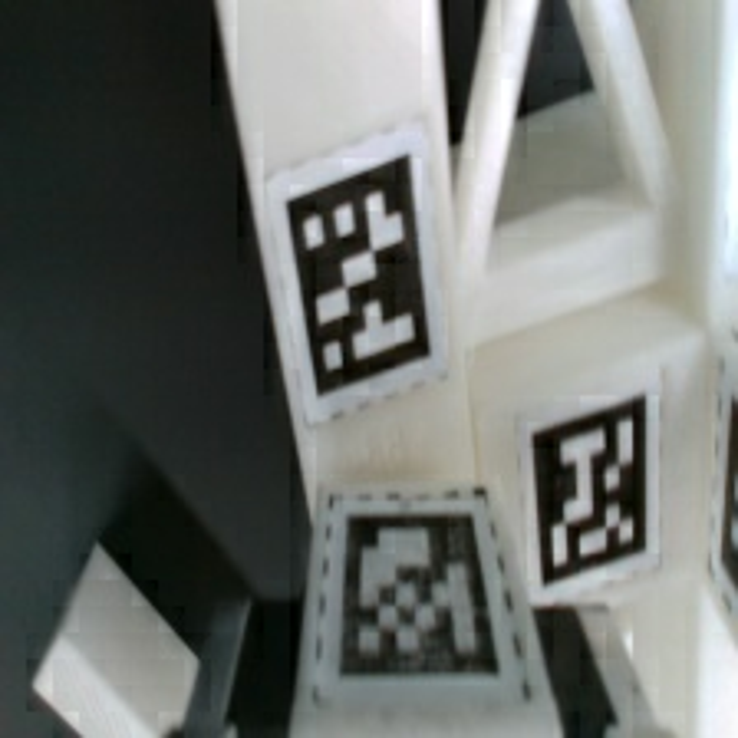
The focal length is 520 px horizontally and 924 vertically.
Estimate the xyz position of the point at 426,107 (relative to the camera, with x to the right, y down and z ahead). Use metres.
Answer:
(0.008, -0.023, 0.083)

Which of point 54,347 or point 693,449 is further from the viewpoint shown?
point 54,347

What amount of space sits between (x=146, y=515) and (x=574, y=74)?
19.1cm

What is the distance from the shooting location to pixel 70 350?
0.20 m

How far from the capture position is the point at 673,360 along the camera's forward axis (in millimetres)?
100

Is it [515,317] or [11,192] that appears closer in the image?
[515,317]

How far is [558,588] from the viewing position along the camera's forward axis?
0.11 metres

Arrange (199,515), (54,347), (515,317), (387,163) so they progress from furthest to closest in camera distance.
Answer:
(199,515)
(54,347)
(515,317)
(387,163)

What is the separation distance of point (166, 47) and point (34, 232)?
0.208 feet

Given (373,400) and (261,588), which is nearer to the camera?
(373,400)

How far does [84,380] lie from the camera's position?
202 mm

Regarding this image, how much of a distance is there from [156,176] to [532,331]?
5.40 inches

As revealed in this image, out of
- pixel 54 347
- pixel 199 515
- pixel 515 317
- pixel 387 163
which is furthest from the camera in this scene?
pixel 199 515

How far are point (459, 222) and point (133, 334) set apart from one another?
0.15 meters

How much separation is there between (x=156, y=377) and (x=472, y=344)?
0.469 feet

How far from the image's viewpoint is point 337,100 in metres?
0.08

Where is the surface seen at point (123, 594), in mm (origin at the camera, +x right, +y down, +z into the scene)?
(-105, 55, 220)

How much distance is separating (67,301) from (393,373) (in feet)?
0.51

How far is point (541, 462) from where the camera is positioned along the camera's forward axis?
0.10 m

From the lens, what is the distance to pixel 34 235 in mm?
187

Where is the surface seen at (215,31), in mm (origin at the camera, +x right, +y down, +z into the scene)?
(-52, -62, 172)

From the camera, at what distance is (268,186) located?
8.4 centimetres

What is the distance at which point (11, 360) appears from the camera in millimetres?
198
